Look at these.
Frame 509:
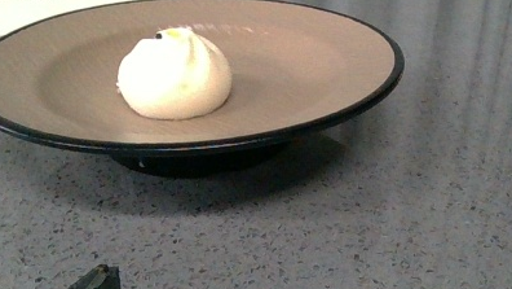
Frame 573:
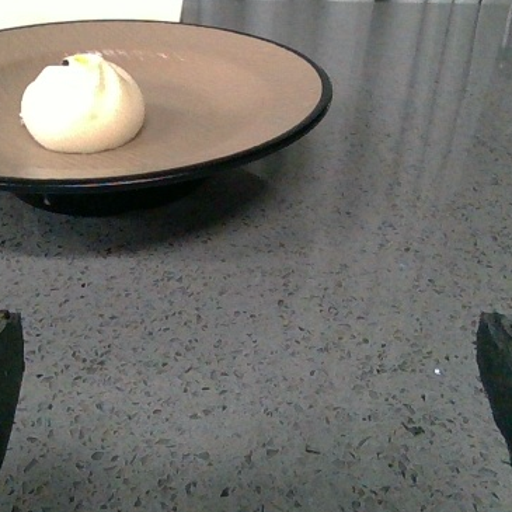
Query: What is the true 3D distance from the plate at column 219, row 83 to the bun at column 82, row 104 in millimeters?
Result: 105 millimetres
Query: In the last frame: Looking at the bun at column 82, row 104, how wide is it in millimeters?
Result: 57 millimetres
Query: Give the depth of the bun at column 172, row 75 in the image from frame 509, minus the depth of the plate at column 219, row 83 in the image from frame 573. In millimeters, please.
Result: -79 millimetres
